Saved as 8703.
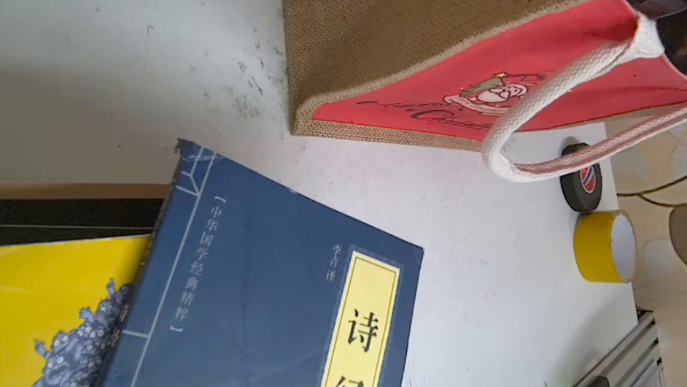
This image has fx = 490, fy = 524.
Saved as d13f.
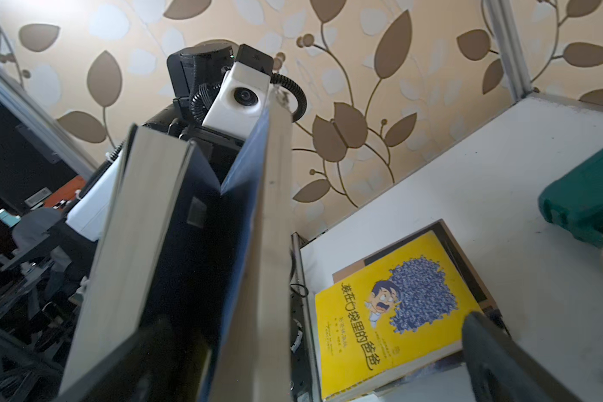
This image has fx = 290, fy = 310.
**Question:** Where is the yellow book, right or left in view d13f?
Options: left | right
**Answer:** right

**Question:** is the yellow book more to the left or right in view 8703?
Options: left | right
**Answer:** left

